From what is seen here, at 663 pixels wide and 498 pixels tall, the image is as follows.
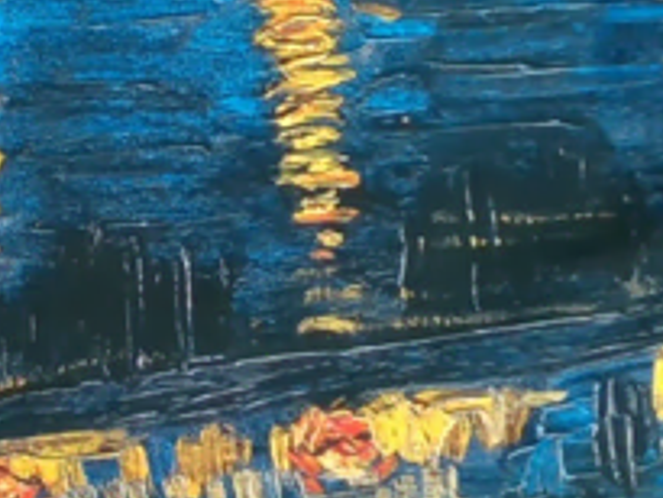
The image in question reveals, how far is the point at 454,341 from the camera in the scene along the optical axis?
0.46 meters

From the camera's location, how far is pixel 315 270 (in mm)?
456

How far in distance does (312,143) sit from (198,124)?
0.04 meters

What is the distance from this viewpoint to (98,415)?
0.45 m

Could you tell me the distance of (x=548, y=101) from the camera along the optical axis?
1.525 ft

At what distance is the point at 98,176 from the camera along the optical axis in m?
0.44

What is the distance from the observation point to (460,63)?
0.46 metres

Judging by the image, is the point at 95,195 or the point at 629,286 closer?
the point at 95,195

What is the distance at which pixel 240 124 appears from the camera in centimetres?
45.0

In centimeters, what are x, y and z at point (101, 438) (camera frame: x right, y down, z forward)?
(-7.0, 5.9, 44.9)

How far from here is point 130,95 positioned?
1.455 feet

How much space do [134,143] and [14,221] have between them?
44 millimetres

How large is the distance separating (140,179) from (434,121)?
0.304 ft

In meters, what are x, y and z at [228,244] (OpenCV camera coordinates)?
(-0.032, -0.001, 0.451)

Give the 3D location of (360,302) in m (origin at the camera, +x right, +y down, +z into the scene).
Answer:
(0.009, 0.016, 0.459)

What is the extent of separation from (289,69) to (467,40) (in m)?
0.06

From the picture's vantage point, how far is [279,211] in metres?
0.45

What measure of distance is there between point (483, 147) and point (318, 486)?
0.12 meters

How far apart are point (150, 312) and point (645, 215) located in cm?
15.5
